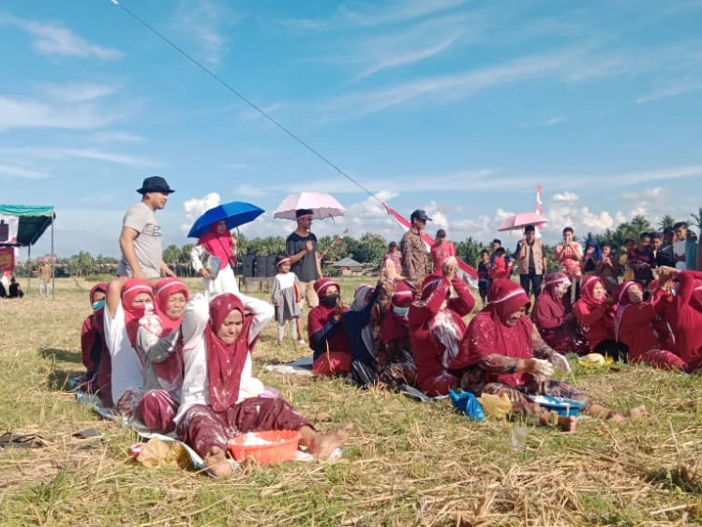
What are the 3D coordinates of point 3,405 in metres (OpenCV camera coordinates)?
(-2.87, 1.17, 5.70)

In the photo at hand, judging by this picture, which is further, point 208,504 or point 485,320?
point 485,320

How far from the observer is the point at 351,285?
32.6 m

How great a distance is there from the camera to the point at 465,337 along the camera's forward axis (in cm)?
558

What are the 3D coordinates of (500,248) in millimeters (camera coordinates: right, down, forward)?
(3324, -344, 14930)

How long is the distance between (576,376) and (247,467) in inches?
161

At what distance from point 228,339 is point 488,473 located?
195 cm

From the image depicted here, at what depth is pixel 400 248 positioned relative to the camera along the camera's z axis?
10.7 m

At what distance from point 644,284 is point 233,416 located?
7.88m

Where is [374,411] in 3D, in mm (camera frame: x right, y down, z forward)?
(193, 1207, 5516)

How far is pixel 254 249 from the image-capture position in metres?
65.3

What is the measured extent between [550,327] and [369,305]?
8.68ft

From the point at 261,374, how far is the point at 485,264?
31.1 ft

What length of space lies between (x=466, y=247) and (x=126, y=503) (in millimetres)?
57565

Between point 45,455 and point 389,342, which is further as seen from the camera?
point 389,342

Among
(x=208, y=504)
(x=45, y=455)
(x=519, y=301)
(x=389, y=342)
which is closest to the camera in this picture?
(x=208, y=504)

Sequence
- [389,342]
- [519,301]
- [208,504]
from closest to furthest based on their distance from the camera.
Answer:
[208,504] → [519,301] → [389,342]

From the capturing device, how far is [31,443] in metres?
4.64

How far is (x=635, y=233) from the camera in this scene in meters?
43.4

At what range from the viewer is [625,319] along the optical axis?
25.3 feet

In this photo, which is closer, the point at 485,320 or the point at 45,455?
the point at 45,455

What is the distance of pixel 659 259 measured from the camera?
10.7m

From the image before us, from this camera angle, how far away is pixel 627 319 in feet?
25.1
